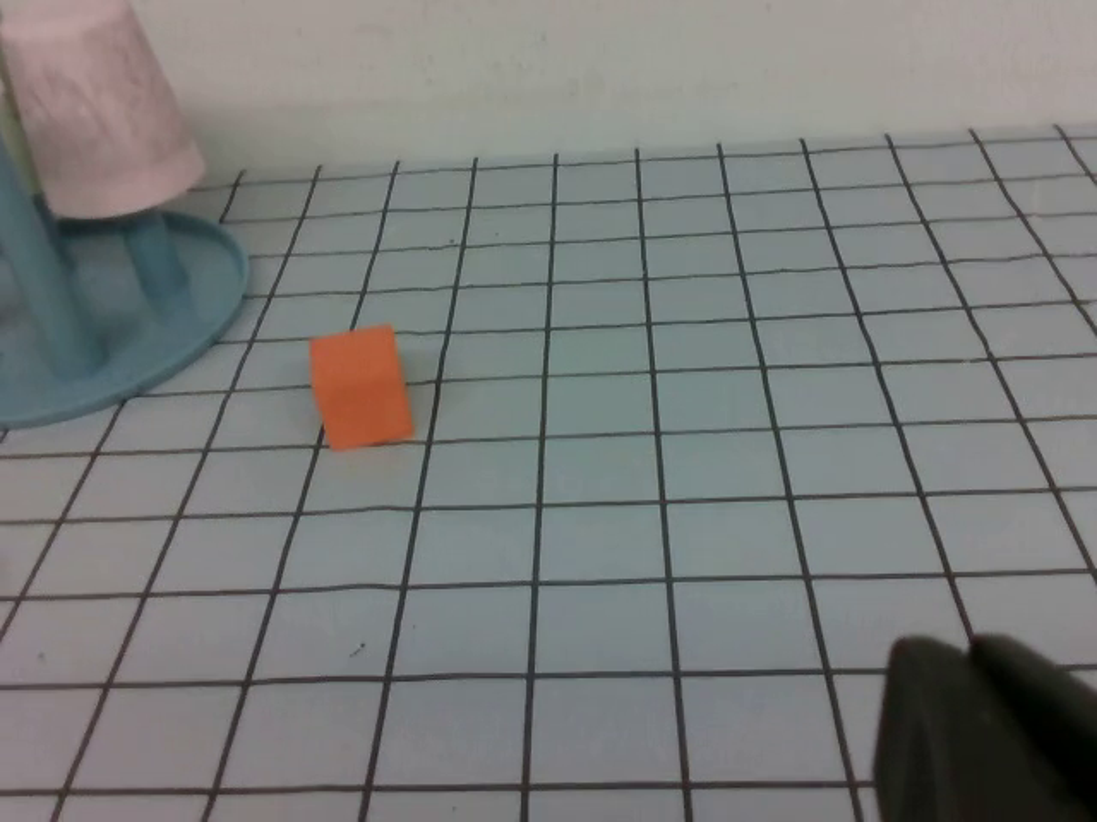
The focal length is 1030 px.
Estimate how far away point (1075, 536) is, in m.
0.38
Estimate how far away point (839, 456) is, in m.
0.42
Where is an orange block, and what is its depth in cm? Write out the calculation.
Pixel: (360, 393)
Edge pixels: (348, 333), (371, 444)
Apparent size = sqrt((371 - 348)**2 + (444 - 333)**2) = 113 px
Real size ~ 4.8 cm
Distance = focal length * real size / apparent size = 1030 * 4.8 / 113 = 43.8 cm
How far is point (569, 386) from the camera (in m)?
0.46
